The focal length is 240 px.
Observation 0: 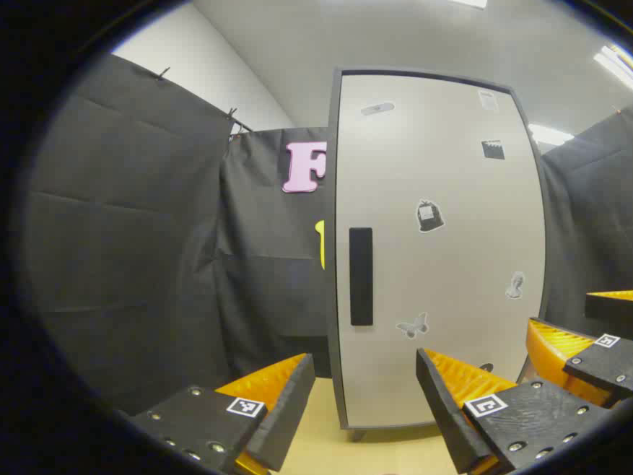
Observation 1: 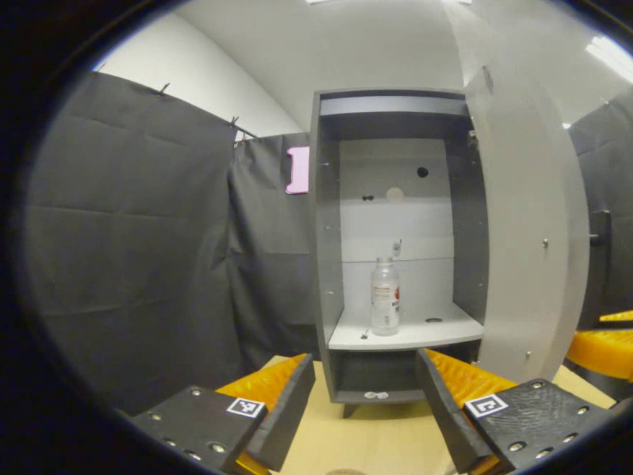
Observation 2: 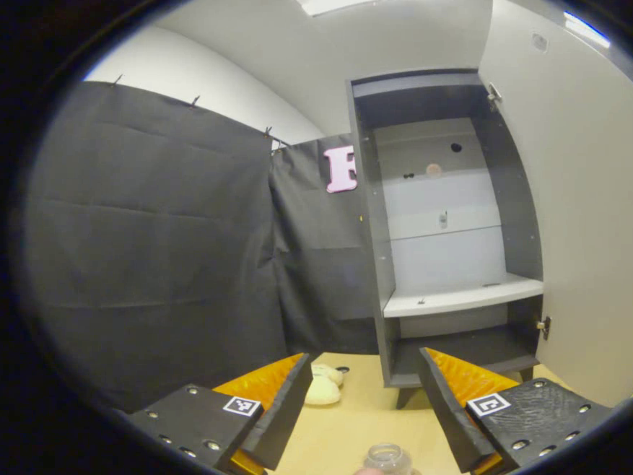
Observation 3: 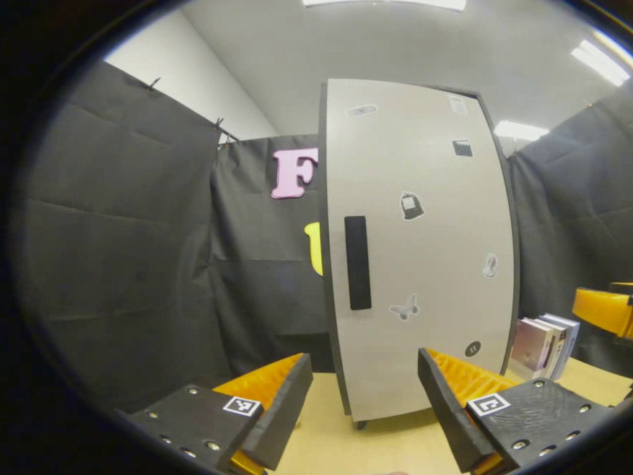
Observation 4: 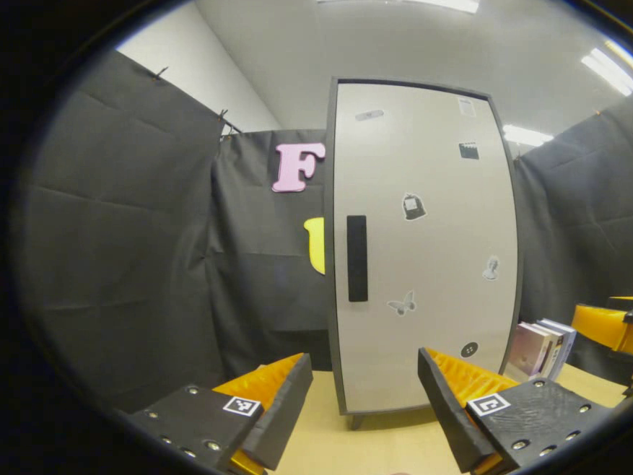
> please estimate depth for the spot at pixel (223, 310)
Relative to the camera, the spot at pixel (223, 310) sits at a depth of 111 centimeters.
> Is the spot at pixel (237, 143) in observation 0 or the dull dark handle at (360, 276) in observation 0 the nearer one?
Between the spot at pixel (237, 143) in observation 0 and the dull dark handle at (360, 276) in observation 0, the one closer to the camera is the dull dark handle at (360, 276) in observation 0.
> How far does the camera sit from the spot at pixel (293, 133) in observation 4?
Relative to the camera, the spot at pixel (293, 133) in observation 4 sits at a depth of 136 centimeters.
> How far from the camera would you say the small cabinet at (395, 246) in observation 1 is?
Relative to the camera, the small cabinet at (395, 246) in observation 1 sits at a depth of 70 centimeters.
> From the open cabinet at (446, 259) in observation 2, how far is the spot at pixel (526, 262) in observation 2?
distance from the open cabinet at (446, 259) in observation 2 to the spot at pixel (526, 262) in observation 2 is roughly 27 centimeters
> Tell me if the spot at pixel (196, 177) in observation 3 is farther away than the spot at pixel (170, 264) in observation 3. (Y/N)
Y
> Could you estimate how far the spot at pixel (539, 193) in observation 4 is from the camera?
Looking through the camera, the spot at pixel (539, 193) in observation 4 is about 78 centimeters away.
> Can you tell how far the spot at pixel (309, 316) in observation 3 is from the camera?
In camera coordinates, the spot at pixel (309, 316) in observation 3 has a depth of 110 centimeters.
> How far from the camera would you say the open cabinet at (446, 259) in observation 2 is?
The distance between the camera and the open cabinet at (446, 259) in observation 2 comes out to 66 centimeters.
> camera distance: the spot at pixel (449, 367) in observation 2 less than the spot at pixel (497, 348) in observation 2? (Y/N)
Y
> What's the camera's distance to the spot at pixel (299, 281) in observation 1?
By my estimate, the spot at pixel (299, 281) in observation 1 is 125 centimeters from the camera.
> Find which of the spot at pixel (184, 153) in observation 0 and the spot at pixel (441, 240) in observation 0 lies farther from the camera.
Given the spot at pixel (184, 153) in observation 0 and the spot at pixel (441, 240) in observation 0, the farther one from the lens is the spot at pixel (184, 153) in observation 0.
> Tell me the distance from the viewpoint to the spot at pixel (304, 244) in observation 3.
Measured from the camera, the spot at pixel (304, 244) in observation 3 is 119 centimeters away.
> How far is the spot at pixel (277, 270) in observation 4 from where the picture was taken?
From where the picture was taken, the spot at pixel (277, 270) in observation 4 is about 113 centimeters away.
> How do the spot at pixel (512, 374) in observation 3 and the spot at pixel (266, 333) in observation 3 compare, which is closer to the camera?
Comparing the spot at pixel (512, 374) in observation 3 and the spot at pixel (266, 333) in observation 3, the smaller distance from the camera belongs to the spot at pixel (512, 374) in observation 3.
